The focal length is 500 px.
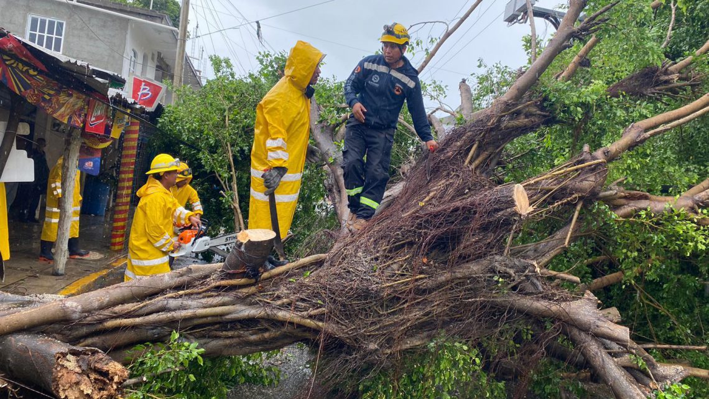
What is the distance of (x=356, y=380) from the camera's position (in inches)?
145

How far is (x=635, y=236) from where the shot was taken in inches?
162

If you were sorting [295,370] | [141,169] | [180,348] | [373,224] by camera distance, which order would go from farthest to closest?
[141,169] → [295,370] → [373,224] → [180,348]

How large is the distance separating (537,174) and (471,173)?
0.84 metres

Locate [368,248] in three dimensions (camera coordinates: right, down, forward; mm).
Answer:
(103, 359, 3691)

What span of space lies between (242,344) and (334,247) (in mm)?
985

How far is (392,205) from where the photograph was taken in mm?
4402

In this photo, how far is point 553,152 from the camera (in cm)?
475

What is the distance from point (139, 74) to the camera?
18.0 meters

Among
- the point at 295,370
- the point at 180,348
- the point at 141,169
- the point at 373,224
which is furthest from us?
the point at 141,169

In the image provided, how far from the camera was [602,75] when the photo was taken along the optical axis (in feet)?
17.3

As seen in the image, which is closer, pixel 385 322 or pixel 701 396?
pixel 385 322

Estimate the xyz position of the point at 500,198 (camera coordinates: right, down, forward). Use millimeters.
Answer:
(1061, -9, 3633)

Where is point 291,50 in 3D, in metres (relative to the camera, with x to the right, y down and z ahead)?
(-0.49, -1.16, 3.90)

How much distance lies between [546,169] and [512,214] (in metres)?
1.54

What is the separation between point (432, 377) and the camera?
3523 mm

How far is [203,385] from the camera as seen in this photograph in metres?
3.48

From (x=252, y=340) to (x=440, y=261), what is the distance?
1464mm

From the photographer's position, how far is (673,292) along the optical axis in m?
4.60

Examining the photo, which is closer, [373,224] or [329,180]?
[373,224]

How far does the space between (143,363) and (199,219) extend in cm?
224

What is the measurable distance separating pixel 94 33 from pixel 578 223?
1638cm

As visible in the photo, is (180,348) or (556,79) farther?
(556,79)
